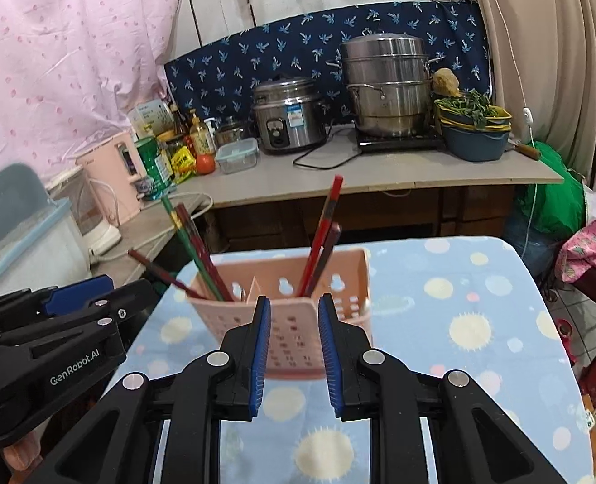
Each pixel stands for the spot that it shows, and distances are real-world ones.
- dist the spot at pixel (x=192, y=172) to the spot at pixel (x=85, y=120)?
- 46 centimeters
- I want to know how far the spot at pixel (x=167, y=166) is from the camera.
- 97 centimeters
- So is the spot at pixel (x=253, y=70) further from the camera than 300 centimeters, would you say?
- no
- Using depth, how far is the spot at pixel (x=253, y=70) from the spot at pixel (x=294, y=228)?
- 73 centimeters
